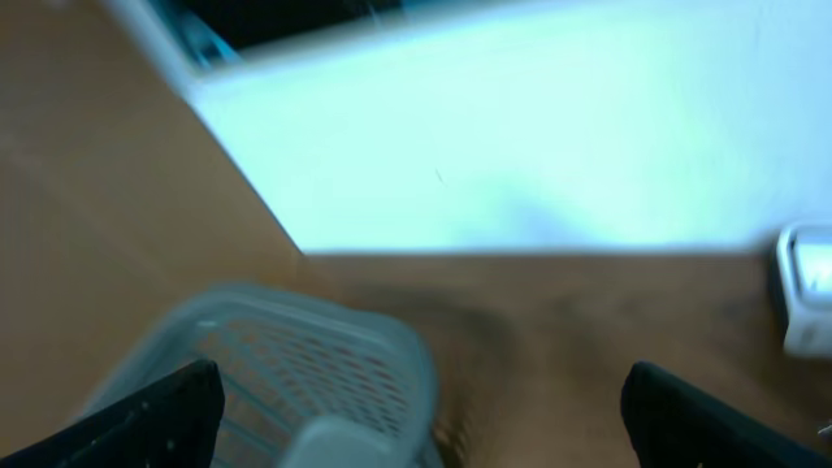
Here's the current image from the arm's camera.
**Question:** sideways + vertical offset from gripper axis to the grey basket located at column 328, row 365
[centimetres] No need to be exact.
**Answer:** left by 9, then down by 24

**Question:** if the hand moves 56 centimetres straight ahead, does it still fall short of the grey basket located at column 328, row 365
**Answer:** no

